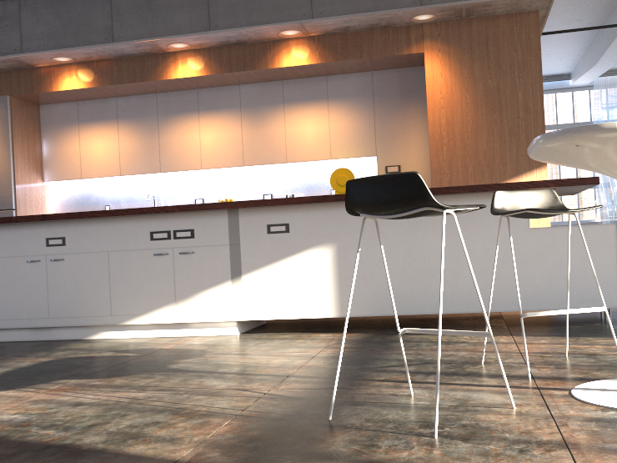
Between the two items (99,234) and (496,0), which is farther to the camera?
(496,0)

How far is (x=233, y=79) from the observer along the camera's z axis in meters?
7.87

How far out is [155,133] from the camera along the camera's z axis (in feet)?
27.3

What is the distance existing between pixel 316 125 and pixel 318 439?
591cm

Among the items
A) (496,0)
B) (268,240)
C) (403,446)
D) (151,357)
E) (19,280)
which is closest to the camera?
(403,446)

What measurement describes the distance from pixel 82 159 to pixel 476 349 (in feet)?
19.3

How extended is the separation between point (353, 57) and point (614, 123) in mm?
5183

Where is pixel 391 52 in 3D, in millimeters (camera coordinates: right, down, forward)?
(806, -1745, 7229)

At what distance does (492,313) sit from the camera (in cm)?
597

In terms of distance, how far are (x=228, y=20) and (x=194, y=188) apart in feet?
6.97

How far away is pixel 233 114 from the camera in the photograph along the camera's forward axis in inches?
320

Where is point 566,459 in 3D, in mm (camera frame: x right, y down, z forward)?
(687, 606, 1952)

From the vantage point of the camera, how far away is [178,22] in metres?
7.16

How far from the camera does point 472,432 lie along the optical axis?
2276 millimetres

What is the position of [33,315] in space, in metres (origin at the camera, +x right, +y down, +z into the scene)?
(-2.11, 0.65, 5.65)

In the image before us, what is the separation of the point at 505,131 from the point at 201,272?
3.33 m

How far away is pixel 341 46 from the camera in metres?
7.33

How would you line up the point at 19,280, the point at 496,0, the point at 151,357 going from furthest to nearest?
the point at 496,0 → the point at 19,280 → the point at 151,357

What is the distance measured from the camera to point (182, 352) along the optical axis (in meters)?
4.55

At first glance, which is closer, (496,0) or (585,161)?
(585,161)

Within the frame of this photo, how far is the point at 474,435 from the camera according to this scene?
2.24 metres

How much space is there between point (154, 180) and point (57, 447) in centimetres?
640

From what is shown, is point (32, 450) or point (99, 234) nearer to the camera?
point (32, 450)
